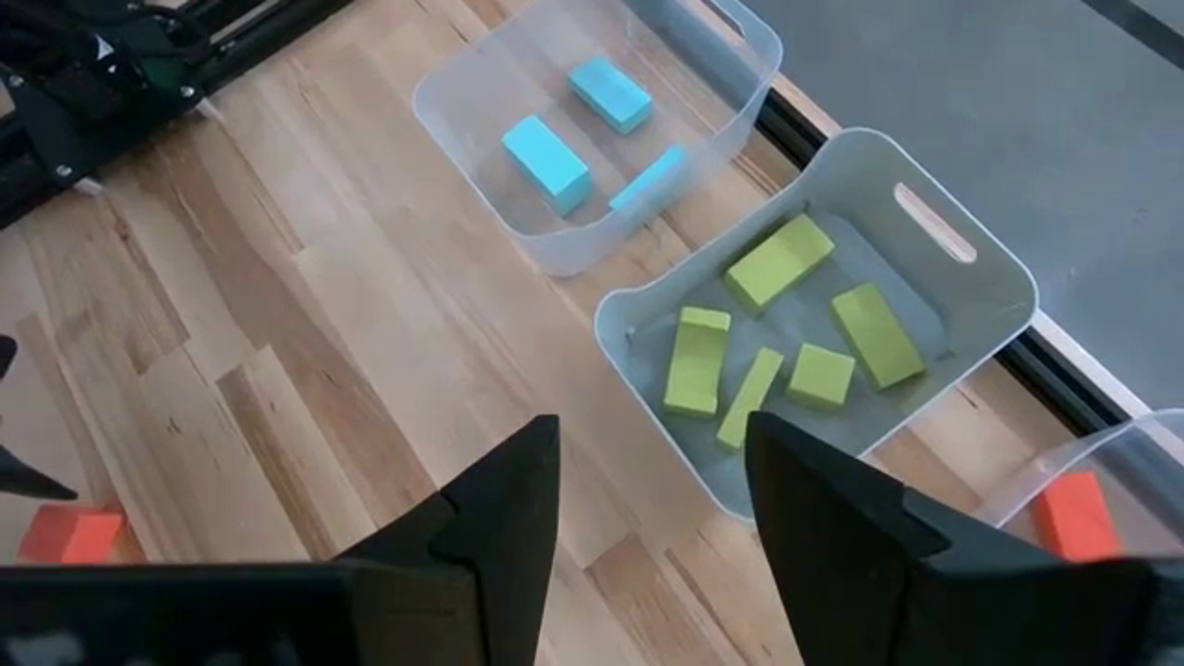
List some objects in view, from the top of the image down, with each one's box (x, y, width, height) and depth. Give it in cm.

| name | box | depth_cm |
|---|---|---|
| clear plastic container | [414, 0, 369, 276] | 43.2 |
| blue block | [568, 57, 83, 78] | 42.5 |
| blue block | [501, 117, 91, 99] | 39.0 |
| gray plastic bin | [594, 130, 444, 390] | 34.5 |
| blue block | [609, 146, 77, 65] | 39.0 |
| green block | [725, 215, 109, 99] | 36.3 |
| green block | [832, 283, 93, 107] | 36.0 |
| green block | [664, 307, 67, 111] | 35.9 |
| green block | [786, 344, 69, 65] | 34.0 |
| clear plastic container | [975, 409, 209, 148] | 32.6 |
| red block | [1032, 472, 91, 90] | 31.8 |

